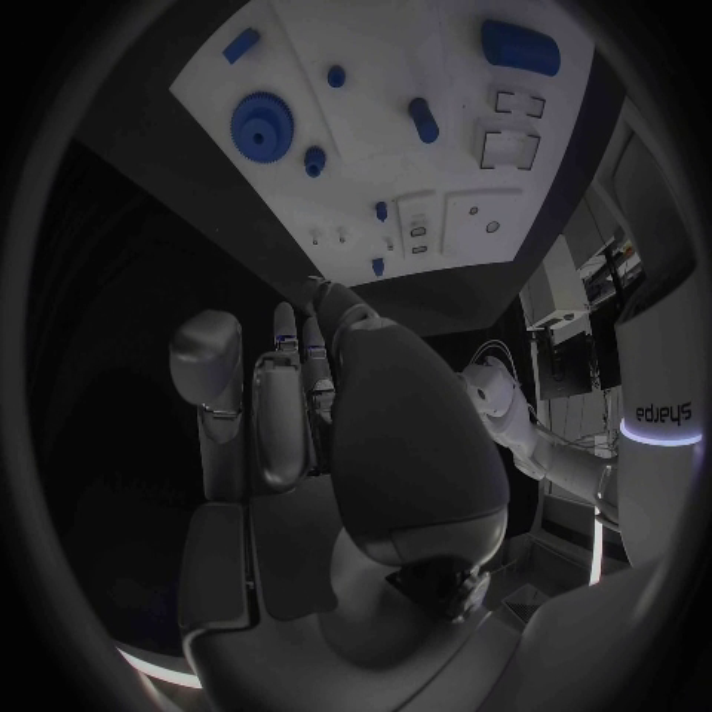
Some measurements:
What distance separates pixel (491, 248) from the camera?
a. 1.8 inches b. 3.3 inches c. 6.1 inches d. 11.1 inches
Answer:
d. 11.1 inches
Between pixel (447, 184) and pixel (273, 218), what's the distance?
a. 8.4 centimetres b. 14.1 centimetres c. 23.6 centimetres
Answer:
c. 23.6 centimetres
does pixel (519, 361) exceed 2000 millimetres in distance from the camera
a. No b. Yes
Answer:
a. No
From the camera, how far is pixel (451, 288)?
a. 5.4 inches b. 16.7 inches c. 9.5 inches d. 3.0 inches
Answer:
b. 16.7 inches
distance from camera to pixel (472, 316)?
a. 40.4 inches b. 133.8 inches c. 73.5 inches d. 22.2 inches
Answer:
d. 22.2 inches
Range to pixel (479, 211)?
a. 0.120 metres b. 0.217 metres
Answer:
b. 0.217 metres
